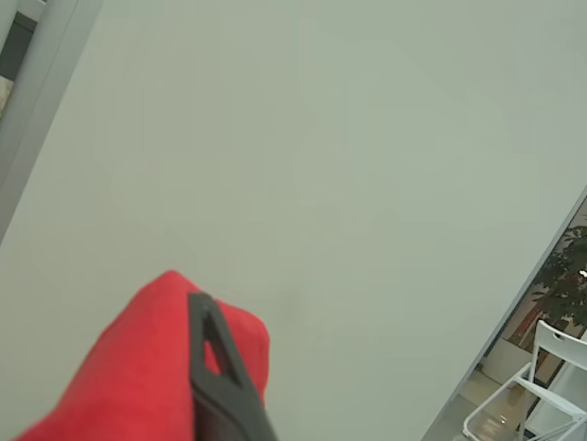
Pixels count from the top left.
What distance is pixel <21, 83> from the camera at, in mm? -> The camera is 382 mm from pixel <21, 83>.
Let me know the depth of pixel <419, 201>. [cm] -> I'd say 77.8 cm.
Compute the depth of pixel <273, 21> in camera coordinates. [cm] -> Close to 51.4 cm.
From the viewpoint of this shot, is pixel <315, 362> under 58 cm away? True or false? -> False
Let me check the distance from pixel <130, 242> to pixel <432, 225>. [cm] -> I get 48.4 cm.
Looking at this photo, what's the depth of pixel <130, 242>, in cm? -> 49.1 cm or so.
